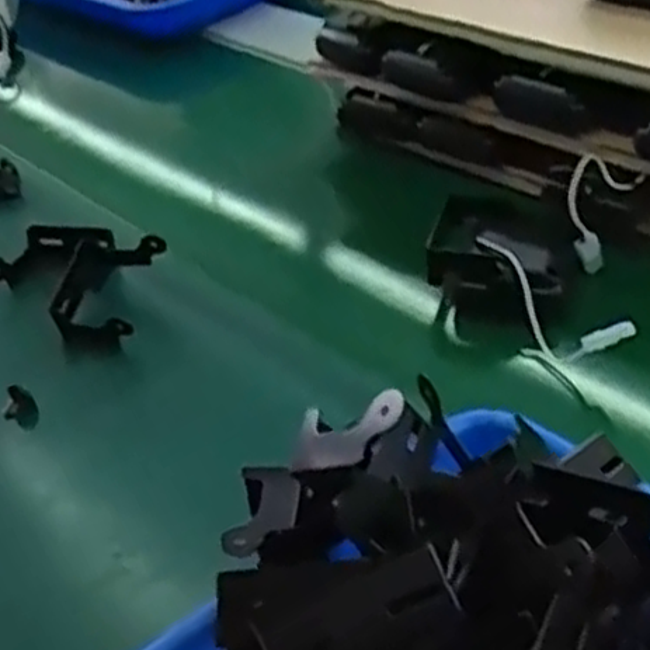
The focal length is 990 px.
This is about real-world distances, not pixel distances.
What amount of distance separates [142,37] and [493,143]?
511 millimetres

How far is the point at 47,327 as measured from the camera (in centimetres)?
65.2

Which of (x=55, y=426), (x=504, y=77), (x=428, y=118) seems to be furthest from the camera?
(x=428, y=118)

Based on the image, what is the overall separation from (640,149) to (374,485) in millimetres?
305

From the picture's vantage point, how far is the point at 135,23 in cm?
98.8

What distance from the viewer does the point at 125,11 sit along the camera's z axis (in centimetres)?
103.8

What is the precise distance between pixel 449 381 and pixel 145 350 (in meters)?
0.19

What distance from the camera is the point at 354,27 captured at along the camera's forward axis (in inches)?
28.96

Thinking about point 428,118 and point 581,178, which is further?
point 428,118

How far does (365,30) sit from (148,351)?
31.6 cm

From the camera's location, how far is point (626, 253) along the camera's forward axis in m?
0.60

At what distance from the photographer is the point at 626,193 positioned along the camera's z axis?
58.8 cm

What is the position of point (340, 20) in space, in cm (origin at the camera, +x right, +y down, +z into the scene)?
(1.1, -22.5, 72.6)

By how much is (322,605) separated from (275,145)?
975 mm

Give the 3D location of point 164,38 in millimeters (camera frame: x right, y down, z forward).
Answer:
(-166, -297, 1014)

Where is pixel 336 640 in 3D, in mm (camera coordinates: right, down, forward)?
(4, 108, 344)

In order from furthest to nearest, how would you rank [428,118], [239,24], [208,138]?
[208,138] → [239,24] → [428,118]

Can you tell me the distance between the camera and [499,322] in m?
0.58

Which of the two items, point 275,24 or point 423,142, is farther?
point 275,24

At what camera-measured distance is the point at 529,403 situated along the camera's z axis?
584 millimetres

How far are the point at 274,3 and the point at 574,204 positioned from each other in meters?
0.58

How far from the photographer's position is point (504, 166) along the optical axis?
670 millimetres

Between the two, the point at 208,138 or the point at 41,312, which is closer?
the point at 41,312
